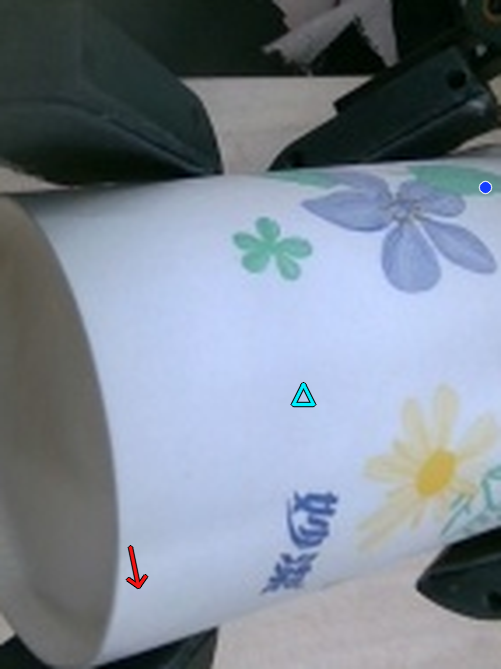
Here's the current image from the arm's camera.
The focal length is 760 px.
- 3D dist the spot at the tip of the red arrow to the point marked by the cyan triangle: 21 mm
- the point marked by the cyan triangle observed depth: 65 mm
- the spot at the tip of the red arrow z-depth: 64 mm
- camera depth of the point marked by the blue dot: 84 mm
